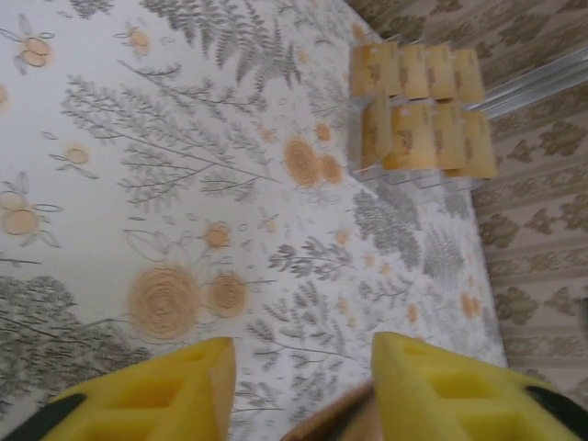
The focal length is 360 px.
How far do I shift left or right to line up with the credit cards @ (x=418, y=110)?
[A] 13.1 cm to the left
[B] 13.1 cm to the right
B
